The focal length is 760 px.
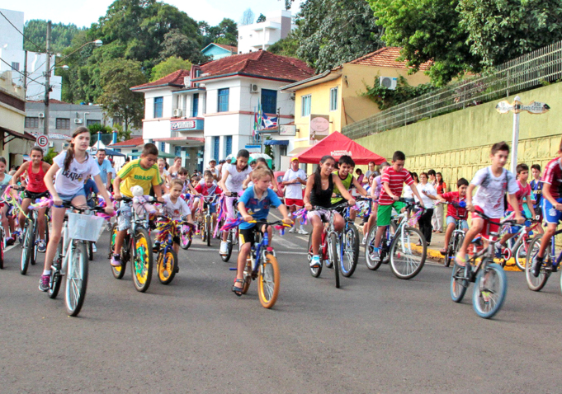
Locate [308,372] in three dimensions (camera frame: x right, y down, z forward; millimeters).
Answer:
(207, 1332, 5778)

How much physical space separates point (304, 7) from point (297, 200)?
30562 millimetres

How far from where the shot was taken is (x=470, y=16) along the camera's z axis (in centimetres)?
2147

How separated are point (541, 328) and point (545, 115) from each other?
10894 mm

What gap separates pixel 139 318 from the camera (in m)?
7.87

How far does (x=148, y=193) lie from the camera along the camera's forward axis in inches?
425

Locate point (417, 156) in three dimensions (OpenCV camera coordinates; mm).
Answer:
(4773, -1423, 26470)

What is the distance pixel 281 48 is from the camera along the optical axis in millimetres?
78380

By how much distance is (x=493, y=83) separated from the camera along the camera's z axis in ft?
67.7

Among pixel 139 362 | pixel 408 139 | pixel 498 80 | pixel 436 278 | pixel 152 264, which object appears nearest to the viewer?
pixel 139 362

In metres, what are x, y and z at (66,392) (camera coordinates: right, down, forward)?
(-1.45, 1.32, 5.17)

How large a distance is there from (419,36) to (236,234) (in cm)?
1648

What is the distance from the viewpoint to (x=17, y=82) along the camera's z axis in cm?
7933

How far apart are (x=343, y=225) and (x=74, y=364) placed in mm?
6011

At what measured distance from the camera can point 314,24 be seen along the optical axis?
46327 mm

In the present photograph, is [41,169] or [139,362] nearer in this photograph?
[139,362]

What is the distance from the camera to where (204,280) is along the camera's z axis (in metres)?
10.9

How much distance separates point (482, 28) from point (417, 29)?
7029 mm

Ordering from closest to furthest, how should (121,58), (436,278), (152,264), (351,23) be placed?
(152,264) → (436,278) → (351,23) → (121,58)

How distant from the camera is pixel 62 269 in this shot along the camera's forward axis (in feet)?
27.8

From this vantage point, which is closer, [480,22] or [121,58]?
[480,22]

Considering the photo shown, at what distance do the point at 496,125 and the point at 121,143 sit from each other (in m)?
52.5

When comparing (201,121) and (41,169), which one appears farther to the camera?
(201,121)
